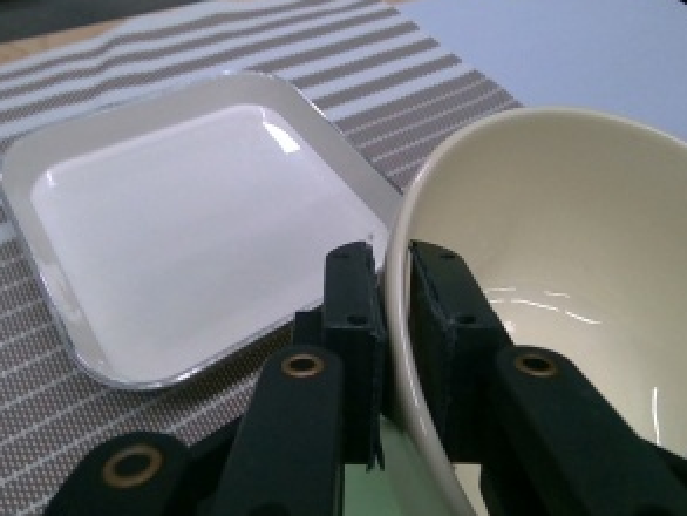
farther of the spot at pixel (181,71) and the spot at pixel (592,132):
the spot at pixel (181,71)
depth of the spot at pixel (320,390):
6.5 centimeters
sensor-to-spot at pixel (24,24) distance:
133.7 centimeters
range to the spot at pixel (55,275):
20.9 centimeters
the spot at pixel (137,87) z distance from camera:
29.1 centimeters
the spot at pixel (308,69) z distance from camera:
32.0 centimeters
